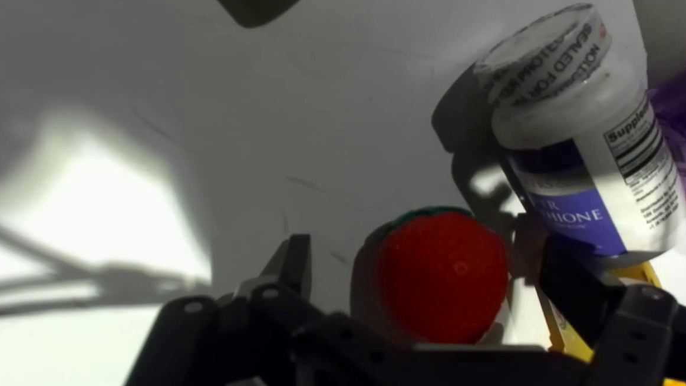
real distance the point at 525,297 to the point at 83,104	19.2 centimeters
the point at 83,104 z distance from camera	13.8 centimeters
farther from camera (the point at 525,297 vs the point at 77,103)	The point at 525,297
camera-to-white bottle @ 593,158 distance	12.7 centimeters
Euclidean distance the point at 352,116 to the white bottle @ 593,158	7.9 centimeters
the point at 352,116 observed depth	15.8 centimeters
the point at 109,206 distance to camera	14.8 centimeters
